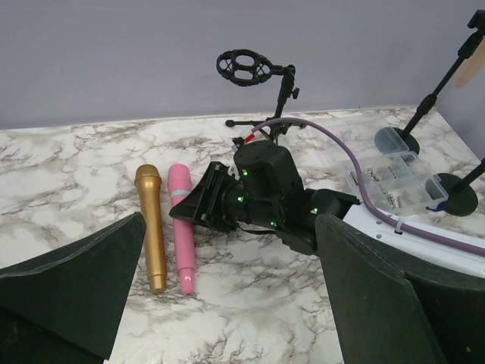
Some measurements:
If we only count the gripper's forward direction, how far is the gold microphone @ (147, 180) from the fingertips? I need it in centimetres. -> Around 26.9 centimetres to go.
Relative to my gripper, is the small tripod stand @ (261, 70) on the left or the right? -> Easy: right.
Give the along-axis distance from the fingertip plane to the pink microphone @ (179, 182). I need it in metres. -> Still 0.271 metres.
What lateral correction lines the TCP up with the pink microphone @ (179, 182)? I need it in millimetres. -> Something like 112 millimetres to the left.
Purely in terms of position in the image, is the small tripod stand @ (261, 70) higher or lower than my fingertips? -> The small tripod stand @ (261, 70) is higher in the image.
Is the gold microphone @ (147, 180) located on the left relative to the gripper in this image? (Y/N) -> Y
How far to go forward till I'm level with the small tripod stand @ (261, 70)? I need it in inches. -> It's 16.5 inches.
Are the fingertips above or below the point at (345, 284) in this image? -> The fingertips appear above the point at (345, 284) in the image.
